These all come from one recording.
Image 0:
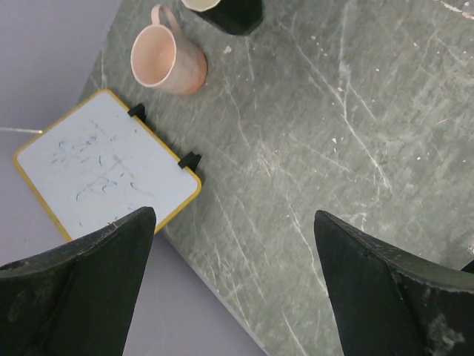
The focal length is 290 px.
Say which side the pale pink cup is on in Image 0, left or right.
left
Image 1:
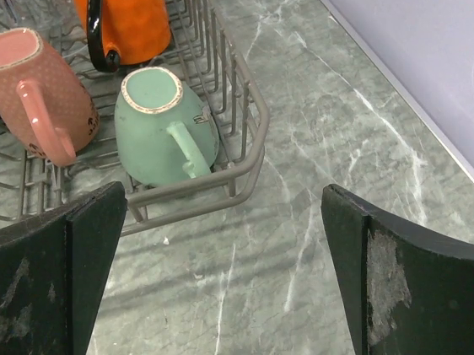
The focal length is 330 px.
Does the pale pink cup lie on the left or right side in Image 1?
left
